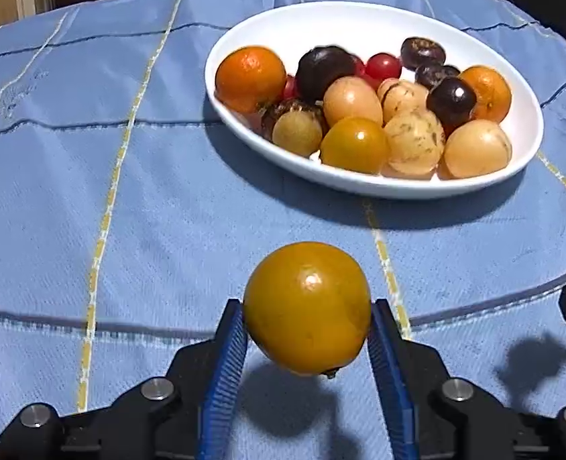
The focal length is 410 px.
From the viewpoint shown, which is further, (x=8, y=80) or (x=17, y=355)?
(x=8, y=80)

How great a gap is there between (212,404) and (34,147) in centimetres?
28.3

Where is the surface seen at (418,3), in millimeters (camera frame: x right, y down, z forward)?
(162, -276, 427)

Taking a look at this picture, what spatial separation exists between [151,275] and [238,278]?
47mm

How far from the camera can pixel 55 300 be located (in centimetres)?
19.9

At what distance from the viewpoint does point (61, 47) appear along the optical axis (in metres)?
0.382

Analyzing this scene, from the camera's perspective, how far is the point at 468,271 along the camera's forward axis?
0.215 meters

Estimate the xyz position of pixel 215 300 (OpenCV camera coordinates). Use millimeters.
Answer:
(-34, 35, 204)

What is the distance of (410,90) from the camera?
0.253 meters

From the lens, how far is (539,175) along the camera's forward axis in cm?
26.6

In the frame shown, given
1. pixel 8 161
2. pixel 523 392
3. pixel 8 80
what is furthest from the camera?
pixel 8 80

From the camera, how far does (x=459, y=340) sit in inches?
7.51

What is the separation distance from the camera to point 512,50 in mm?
386

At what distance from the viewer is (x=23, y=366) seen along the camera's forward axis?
0.174m

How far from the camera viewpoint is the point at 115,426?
0.224 ft

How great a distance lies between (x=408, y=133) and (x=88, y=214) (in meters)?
0.198

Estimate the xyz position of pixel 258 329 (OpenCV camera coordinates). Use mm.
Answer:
(-7, 27, 110)

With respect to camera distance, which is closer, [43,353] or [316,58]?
[43,353]

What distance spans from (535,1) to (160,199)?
4.989ft

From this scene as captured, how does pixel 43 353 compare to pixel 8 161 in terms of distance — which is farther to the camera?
pixel 8 161

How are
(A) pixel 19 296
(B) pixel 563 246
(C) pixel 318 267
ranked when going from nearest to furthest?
(C) pixel 318 267 → (A) pixel 19 296 → (B) pixel 563 246

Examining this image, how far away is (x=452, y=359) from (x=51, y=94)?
377 millimetres

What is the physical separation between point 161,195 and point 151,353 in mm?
102
